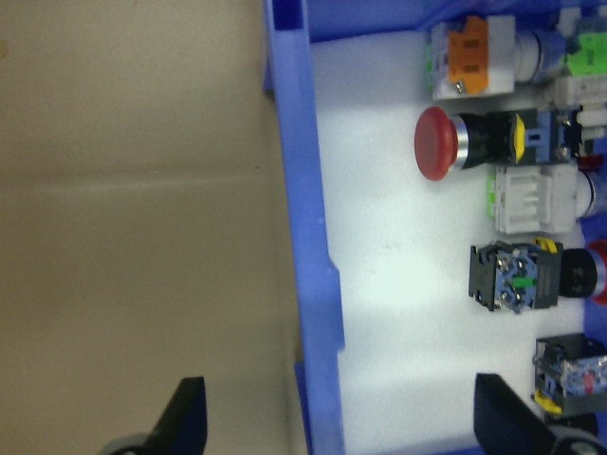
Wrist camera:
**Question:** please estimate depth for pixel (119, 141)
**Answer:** Roughly 25 cm.

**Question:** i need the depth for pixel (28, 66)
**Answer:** About 24 cm.

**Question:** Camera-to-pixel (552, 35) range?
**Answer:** It's roughly 23 cm from the lens.

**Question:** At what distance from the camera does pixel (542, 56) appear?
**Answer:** The camera is 23 cm from pixel (542, 56).

